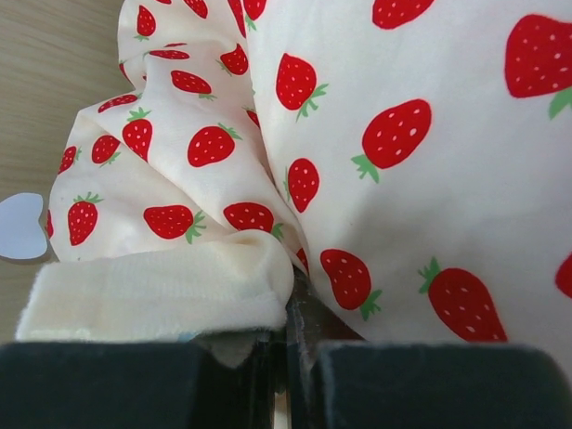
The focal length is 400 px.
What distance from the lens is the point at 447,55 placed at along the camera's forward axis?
103 mm

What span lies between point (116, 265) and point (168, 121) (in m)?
0.096

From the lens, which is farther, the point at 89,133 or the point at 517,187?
the point at 89,133

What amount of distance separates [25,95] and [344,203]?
23.0cm

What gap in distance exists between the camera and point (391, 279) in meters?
0.113

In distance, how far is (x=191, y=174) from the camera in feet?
0.491

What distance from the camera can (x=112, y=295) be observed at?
84mm

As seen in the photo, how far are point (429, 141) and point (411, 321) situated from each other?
4.9 centimetres

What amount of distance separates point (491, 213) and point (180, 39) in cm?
19.4

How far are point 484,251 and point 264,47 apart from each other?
10.8 centimetres

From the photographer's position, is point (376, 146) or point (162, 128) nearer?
point (376, 146)

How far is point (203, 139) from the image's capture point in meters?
0.158

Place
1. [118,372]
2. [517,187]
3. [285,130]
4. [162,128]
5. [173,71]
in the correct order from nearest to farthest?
[118,372] → [517,187] → [285,130] → [162,128] → [173,71]

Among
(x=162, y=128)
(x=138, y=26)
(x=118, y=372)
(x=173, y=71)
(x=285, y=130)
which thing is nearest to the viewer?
(x=118, y=372)

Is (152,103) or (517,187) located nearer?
(517,187)

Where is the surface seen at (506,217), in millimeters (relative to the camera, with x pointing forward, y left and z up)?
(90, -50, -1)

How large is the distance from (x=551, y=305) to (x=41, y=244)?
0.983ft

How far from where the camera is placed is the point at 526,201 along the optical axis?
0.088 metres

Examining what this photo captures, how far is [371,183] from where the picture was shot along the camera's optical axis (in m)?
0.116

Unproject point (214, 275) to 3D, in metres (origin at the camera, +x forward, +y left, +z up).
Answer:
(0.092, 0.016, -0.014)

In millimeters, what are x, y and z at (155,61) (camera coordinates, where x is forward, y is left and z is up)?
(196, 64, 75)

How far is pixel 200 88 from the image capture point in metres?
0.185

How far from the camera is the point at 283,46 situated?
145mm
